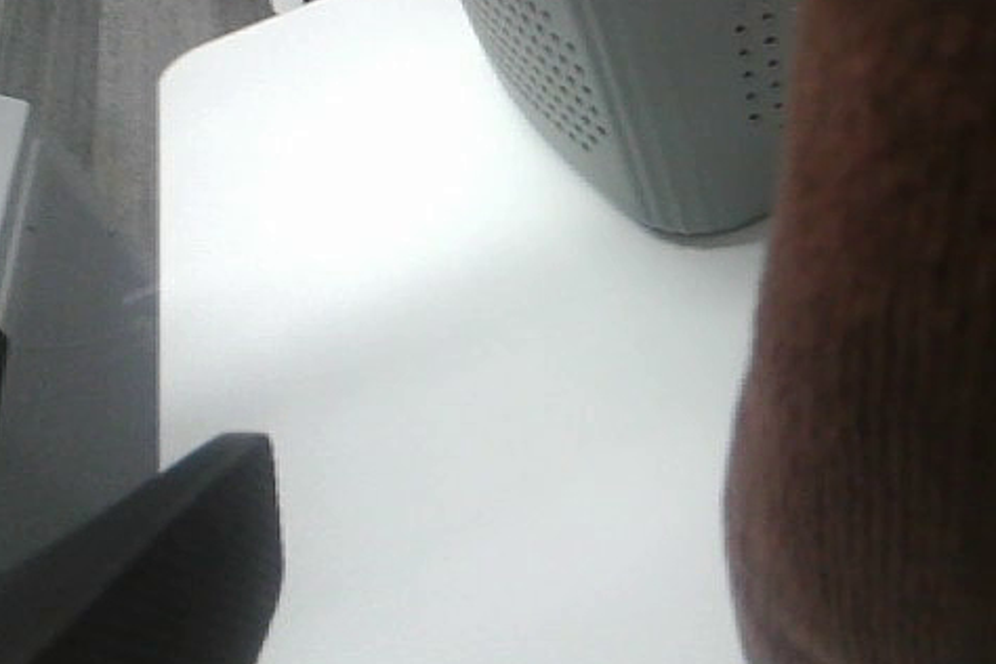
Prompt: I want to touch the grey perforated basket at pixel (x=631, y=3). How should I move, in my own frame, in m?
Response: 0.004 to the right; 0.033 up; 0.160 forward

